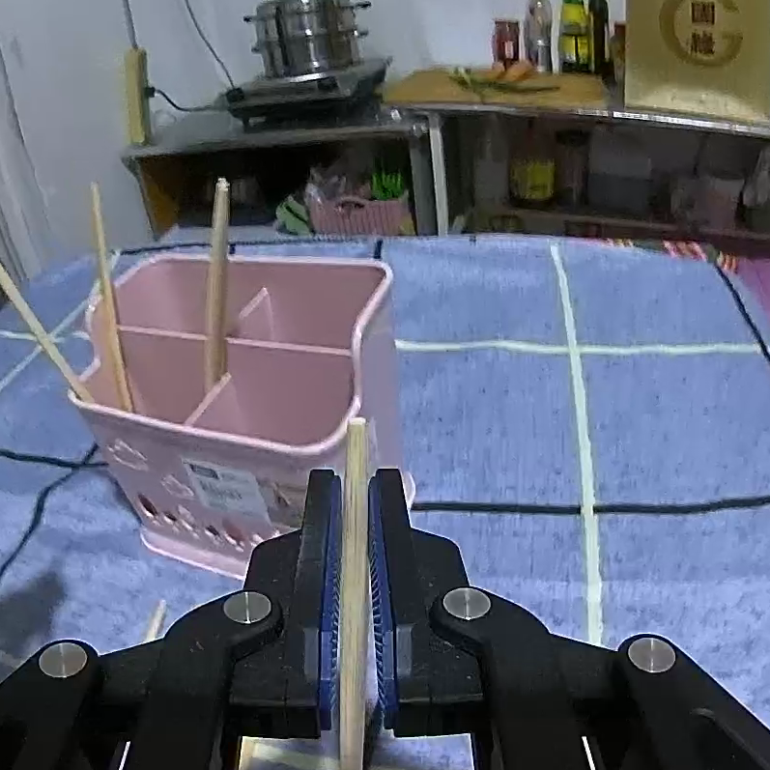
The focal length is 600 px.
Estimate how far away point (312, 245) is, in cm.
59.8
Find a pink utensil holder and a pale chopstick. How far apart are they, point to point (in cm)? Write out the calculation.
Pink utensil holder: at (214, 469), depth ~ 24.8 cm
Pale chopstick: at (11, 290), depth ~ 24.2 cm
Difference in the image plane ~ 12.5 cm
Depth difference = 24.8 - 24.2 = 0.6 cm
Distance = sqrt(difference in the image plane**2 + depth difference**2) = sqrt(12.5**2 + 0.6**2) = 12.5 cm
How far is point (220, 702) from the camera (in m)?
0.060
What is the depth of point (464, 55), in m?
1.406
